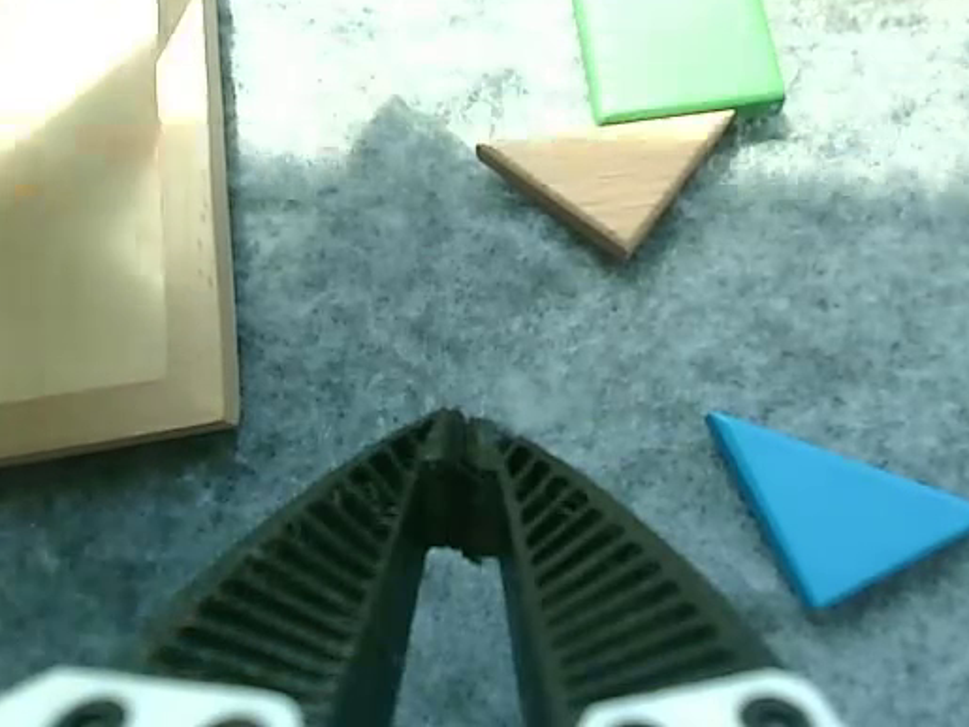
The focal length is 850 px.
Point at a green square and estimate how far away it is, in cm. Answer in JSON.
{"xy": [676, 32], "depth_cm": 16.2}
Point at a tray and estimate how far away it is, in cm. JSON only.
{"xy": [206, 200], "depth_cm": 15.7}
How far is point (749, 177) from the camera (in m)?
0.163
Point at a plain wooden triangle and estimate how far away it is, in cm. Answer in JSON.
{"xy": [619, 183], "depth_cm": 15.4}
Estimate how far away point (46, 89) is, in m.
0.172
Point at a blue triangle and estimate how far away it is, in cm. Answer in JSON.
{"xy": [845, 511], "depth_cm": 13.8}
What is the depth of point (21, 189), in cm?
16.6
